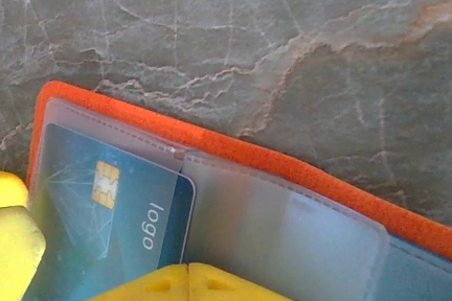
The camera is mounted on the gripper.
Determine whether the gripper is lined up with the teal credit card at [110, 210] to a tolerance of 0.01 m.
nope

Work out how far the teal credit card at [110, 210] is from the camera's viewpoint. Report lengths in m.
0.109 m

